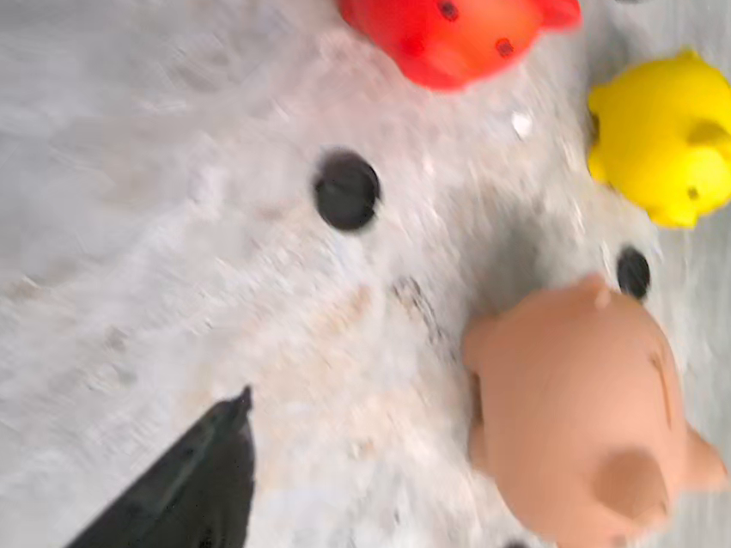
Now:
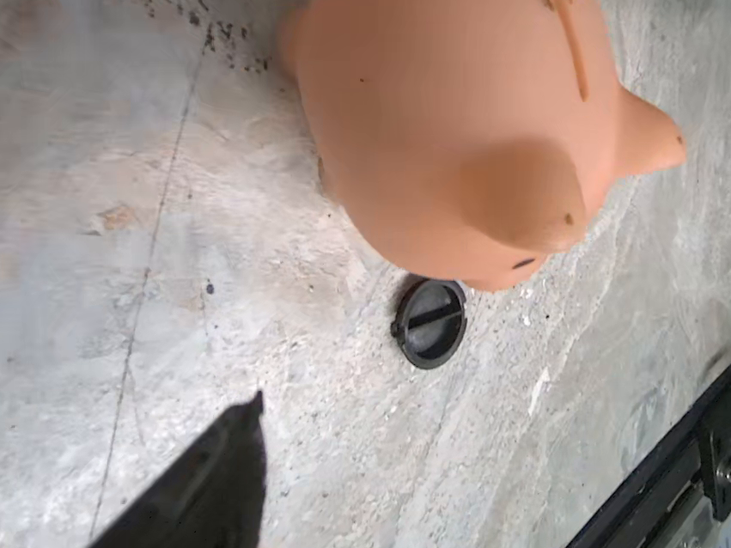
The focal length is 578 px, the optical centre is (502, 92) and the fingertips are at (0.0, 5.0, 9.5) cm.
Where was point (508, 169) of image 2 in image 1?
[626, 467]
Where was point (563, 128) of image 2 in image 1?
[657, 446]
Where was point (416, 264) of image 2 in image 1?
[541, 528]
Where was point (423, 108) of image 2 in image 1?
[575, 416]
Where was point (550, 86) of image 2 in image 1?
[651, 416]
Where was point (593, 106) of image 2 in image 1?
[674, 434]
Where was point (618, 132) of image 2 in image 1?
[687, 455]
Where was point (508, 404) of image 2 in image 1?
out of view
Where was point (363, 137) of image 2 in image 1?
[533, 424]
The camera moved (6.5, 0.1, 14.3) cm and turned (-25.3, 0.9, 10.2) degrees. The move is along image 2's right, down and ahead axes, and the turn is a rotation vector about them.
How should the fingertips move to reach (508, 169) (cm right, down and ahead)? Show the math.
Same point in image 1: (626, 467)
Lens distortion: small
Corrected for the turn = (626, 467) rotated by (25.3, -0.9, -10.2) degrees = (633, 149)
Disparity in x = 633 - 508 = 125 px
Pixels from centre = 633 - 502 = 131 px
Depth = (focal length * move right - pixels from centre * move ahead) / disparity = (578 * 6.5 - 131 * 14.3) / 125 = (3757 - 1873.3) / 125 = 1883.7 / 125 = 15.1 cm
Right of the camera = (x - centre x) * depth / focal length = (508 - 502) * 15.1 / 578 = 0.2 cm
Down from the camera = (y - centre y) * depth / focal length = (169 - 92) * 15.1 / 578 = 2.0 cm
Offset = (right, down, depth) - fingertips = (0.2, 2.0, 15.1) - (0.0, 5.0, 9.5) = (0.2, -3.0, 5.6) cm
If I closed now, would that point be between the fingertips? no
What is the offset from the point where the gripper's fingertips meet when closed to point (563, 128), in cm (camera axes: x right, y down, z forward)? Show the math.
Same point in image 1: (657, 446)
Lens distortion: small
Corrected for the turn = (657, 446) rotated by (25.3, -0.9, -10.2) degrees = (658, 129)
Disparity in x = 658 - 563 = 95 px
Pixels from centre = 658 - 502 = 156 px
Depth = (focal length * move right - pixels from centre * move ahead) / disparity = (578 * 6.5 - 156 * 14.3) / 95 = (3757 - 2230.8) / 95 = 1526.2 / 95 = 16.1 cm
Right of the camera = (x - centre x) * depth / focal length = (563 - 502) * 16.1 / 578 = 1.7 cm
Down from the camera = (y - centre y) * depth / focal length = (128 - 92) * 16.1 / 578 = 1.0 cm
Offset = (right, down, depth) - fingertips = (1.7, 1.0, 16.1) - (0.0, 5.0, 9.5) = (1.7, -4.0, 6.6) cm
If I closed now, would that point be between the fingertips? no
